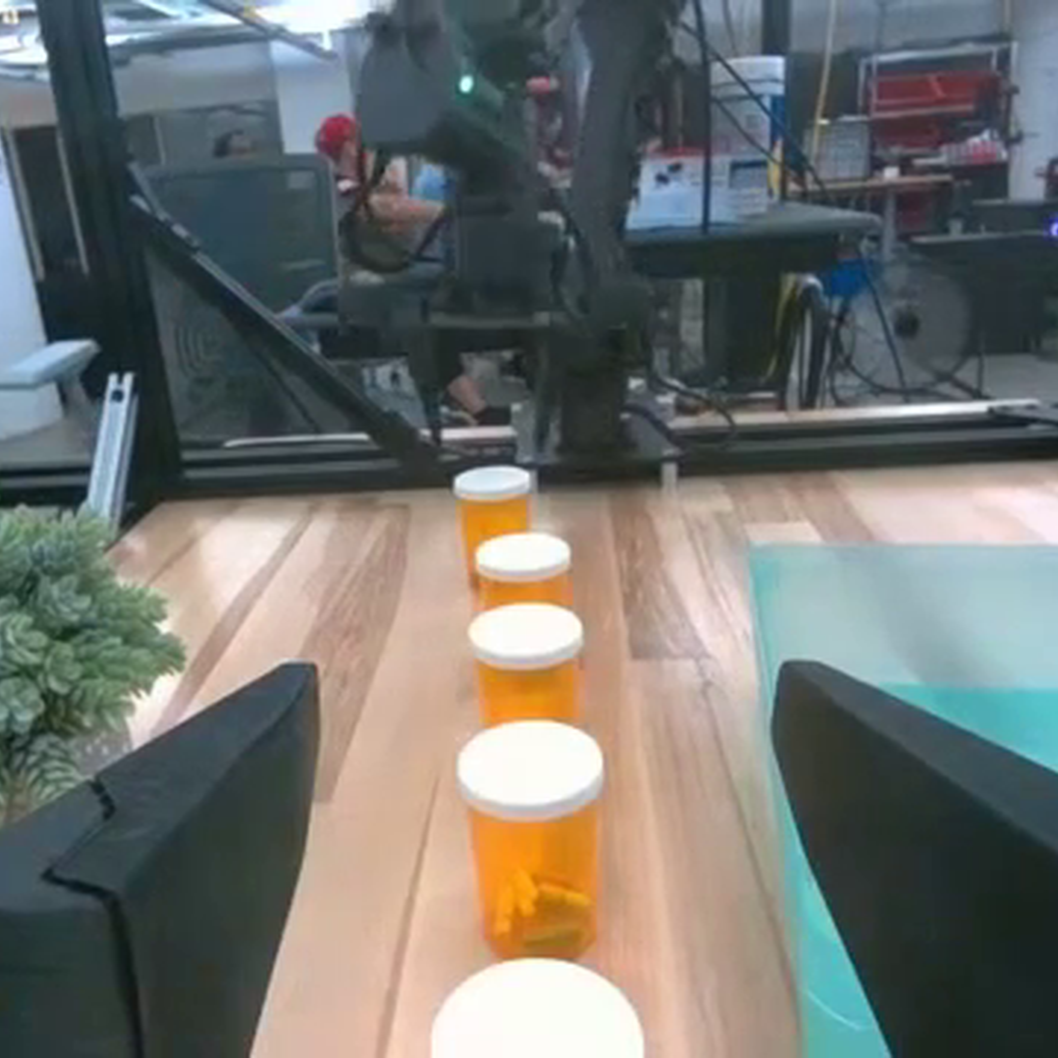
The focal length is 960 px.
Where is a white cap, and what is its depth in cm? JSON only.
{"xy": [536, 1009], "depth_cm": 21.3}
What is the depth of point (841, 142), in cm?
350.2
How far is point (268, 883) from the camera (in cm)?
8.6
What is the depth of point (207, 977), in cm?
7.3
